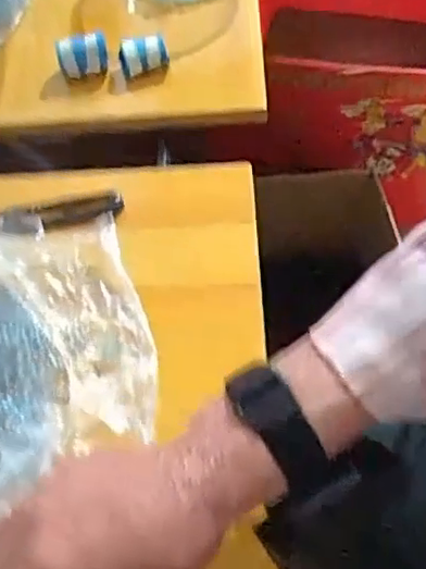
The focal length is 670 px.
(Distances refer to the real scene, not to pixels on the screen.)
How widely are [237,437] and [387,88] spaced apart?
0.599 metres

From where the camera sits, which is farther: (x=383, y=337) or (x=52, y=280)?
(x=52, y=280)

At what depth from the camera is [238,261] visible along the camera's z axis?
0.444 meters

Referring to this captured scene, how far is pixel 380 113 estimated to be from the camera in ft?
2.636

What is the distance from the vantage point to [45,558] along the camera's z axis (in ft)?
0.873

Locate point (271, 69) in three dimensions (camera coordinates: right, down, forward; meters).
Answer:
(0.065, -0.245, 0.758)

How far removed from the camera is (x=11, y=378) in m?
0.398

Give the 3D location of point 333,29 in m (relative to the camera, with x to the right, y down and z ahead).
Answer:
(0.195, -0.417, 1.095)

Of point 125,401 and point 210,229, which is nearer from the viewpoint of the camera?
point 125,401

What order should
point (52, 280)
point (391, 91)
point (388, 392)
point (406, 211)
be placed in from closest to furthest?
1. point (388, 392)
2. point (52, 280)
3. point (391, 91)
4. point (406, 211)

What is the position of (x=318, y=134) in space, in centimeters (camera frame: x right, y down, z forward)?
(12.9, -18.5, 82.9)

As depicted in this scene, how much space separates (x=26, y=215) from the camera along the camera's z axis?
1.546 ft

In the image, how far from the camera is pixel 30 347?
40.7 centimetres

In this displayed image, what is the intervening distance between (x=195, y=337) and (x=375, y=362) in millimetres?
175

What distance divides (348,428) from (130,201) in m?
0.245

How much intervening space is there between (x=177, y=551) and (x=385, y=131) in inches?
26.00

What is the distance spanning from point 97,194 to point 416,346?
0.895 ft

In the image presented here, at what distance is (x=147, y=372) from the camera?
1.336 ft

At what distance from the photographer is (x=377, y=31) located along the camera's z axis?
1.096 metres

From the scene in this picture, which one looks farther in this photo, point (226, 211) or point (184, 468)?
point (226, 211)

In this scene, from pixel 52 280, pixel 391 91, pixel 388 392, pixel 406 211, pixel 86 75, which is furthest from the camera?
pixel 406 211

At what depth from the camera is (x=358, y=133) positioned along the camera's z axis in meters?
0.828

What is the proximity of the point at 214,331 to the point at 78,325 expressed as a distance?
0.288 feet
